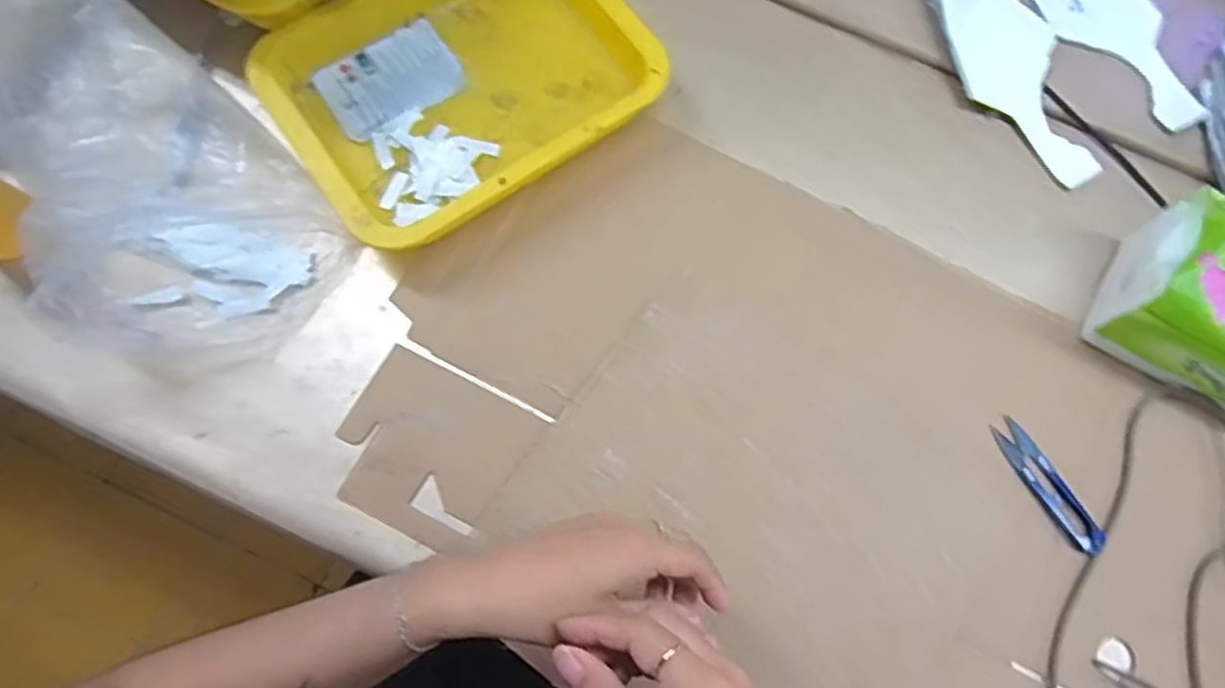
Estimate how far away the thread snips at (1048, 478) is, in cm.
49.0
